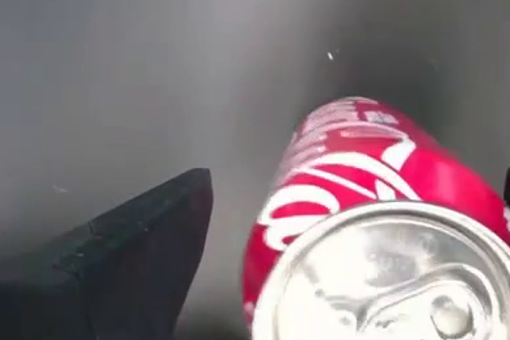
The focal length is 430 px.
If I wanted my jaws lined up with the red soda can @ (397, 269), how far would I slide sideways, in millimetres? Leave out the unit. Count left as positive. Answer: -5
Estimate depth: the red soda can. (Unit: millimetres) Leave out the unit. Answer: 78
